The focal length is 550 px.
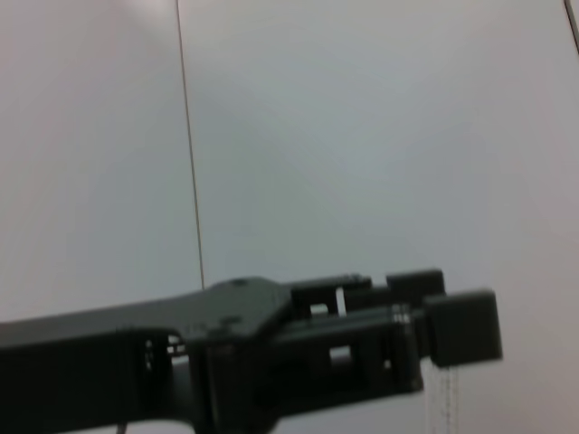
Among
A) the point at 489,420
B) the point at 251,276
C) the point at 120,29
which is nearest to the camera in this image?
the point at 489,420

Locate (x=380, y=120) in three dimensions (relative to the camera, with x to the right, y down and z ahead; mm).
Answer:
(82, -95, 532)

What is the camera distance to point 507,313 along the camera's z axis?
1.494 feet

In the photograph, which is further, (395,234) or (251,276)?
(251,276)

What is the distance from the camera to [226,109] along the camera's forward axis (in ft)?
2.015

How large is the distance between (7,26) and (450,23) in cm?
65.3

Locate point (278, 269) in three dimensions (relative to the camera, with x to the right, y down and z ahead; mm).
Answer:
(-18, 53, 552)

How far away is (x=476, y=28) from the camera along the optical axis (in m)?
0.508

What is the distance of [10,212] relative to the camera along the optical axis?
0.742 meters

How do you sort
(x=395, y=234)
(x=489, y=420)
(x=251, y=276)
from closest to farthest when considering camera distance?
(x=489, y=420)
(x=395, y=234)
(x=251, y=276)

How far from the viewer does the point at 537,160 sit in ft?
1.530

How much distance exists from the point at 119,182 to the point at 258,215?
201 mm

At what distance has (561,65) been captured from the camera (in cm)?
47.1

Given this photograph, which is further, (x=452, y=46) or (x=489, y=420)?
(x=452, y=46)

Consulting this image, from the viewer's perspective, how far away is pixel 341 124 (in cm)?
54.9

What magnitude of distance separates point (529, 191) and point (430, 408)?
202mm

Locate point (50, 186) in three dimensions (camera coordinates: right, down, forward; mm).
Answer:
(-319, -41, 717)

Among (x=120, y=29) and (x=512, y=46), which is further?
(x=120, y=29)

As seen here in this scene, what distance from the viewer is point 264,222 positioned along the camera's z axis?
0.568 meters

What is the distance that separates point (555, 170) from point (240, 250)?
0.307 metres

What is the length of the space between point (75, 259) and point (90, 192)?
8.5 cm

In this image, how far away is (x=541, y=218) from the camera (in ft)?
1.500

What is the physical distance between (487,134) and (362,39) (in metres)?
0.162
